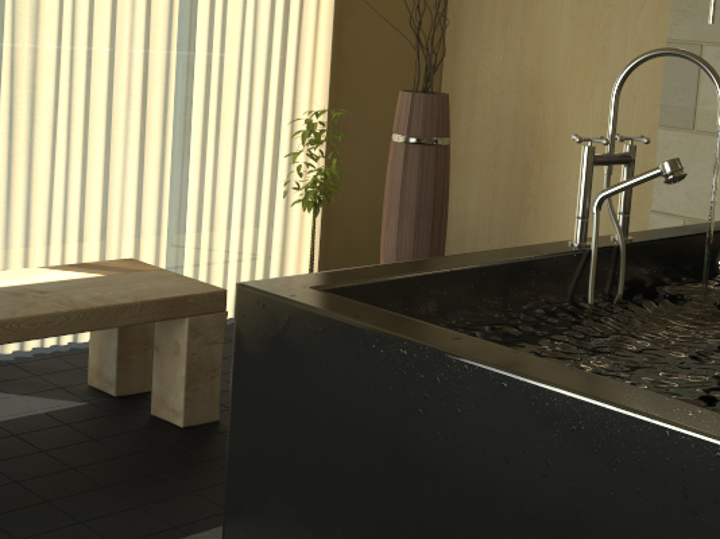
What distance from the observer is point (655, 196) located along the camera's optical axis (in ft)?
13.8

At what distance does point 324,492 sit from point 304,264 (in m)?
3.05

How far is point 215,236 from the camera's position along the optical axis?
4650 mm

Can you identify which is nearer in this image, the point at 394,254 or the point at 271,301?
the point at 271,301

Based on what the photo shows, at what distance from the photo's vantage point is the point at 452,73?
533 centimetres

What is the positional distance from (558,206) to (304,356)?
10.3 feet

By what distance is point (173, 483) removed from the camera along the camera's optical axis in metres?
3.19

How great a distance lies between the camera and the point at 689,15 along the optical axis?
404 cm

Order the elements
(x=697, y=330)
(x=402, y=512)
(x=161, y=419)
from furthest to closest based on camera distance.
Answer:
1. (x=161, y=419)
2. (x=697, y=330)
3. (x=402, y=512)

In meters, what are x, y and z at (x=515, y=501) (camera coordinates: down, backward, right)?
(0.32, -1.67, 0.22)

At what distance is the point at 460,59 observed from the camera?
17.4 feet

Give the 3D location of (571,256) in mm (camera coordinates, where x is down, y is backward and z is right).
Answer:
(-27, -2590, 461)

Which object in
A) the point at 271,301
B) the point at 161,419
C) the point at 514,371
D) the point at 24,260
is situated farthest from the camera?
the point at 24,260

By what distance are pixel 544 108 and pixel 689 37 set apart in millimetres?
996

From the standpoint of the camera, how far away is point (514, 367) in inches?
65.9

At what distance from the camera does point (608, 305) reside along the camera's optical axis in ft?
8.52

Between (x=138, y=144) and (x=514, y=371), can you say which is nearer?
(x=514, y=371)

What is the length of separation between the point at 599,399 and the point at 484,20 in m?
3.83

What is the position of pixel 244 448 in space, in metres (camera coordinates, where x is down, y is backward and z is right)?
(0.31, -2.12, -0.20)

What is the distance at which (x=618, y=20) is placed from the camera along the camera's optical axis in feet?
15.2

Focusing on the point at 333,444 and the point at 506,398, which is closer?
the point at 506,398

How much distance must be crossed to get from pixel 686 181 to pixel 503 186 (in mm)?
1178

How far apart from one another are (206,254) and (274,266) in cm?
32
